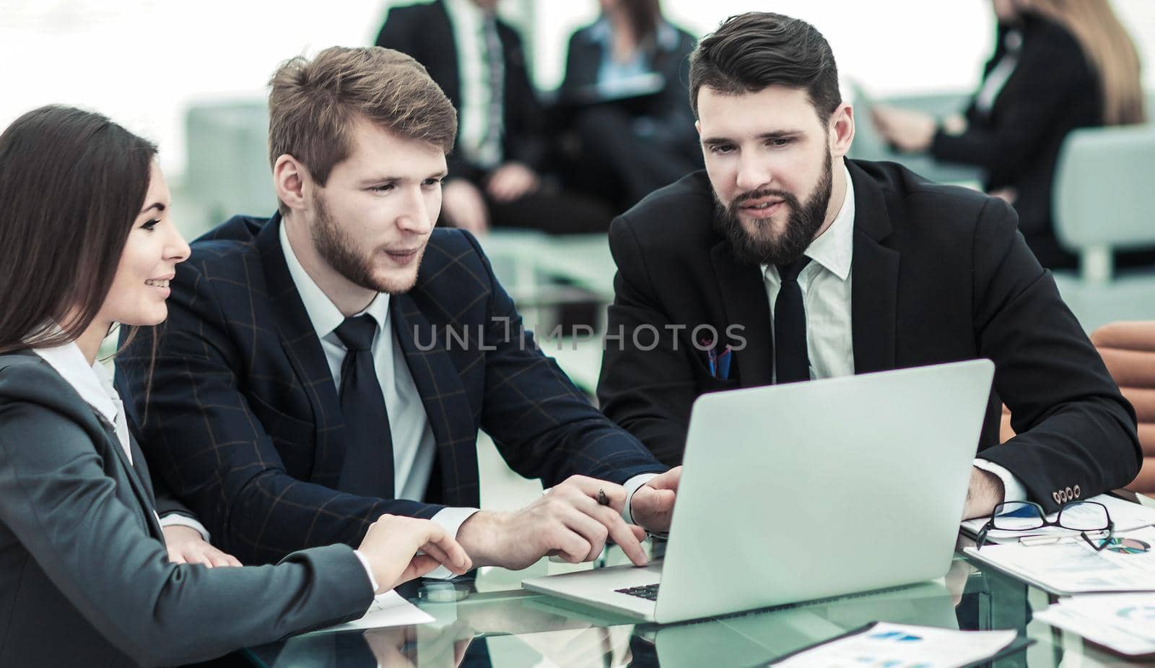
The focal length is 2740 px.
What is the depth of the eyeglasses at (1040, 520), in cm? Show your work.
Edge pixels: (973, 533), (1114, 530)
True size: about 12.9 cm
Size in pixels = sqrt((1114 - 973)^2 + (533 - 530)^2) = 141 px
Distance = focal length * true size / size in pixels = 2740 * 12.9 / 141 = 250.7 cm
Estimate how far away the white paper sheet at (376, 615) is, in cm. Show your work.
Edge pixels: (323, 630), (434, 619)
True size: about 9.4 cm
Size in pixels = sqrt((434 - 323)^2 + (630 - 619)^2) = 112 px
Distance = focal length * true size / size in pixels = 2740 * 9.4 / 112 = 230.0 cm
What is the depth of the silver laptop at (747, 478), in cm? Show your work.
Edge pixels: (524, 582), (961, 514)
True size: about 36.8 cm
Size in pixels = sqrt((961 - 524)^2 + (582 - 514)^2) = 442 px
Distance = focal length * true size / size in pixels = 2740 * 36.8 / 442 = 228.1 cm
